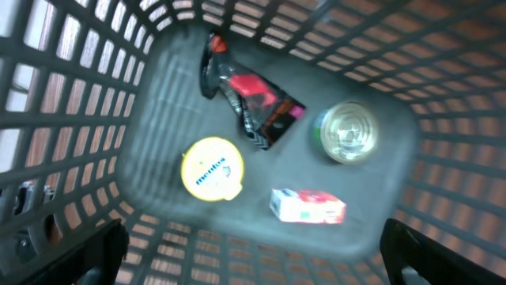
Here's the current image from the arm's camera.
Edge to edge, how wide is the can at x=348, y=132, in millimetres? 73 mm
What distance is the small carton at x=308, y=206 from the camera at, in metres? Its depth is about 0.284 m.
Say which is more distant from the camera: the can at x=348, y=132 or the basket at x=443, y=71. The can is further.
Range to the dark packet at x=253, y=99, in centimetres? It's 28.9 cm away.
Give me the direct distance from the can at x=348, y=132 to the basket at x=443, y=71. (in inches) approx 4.3 in
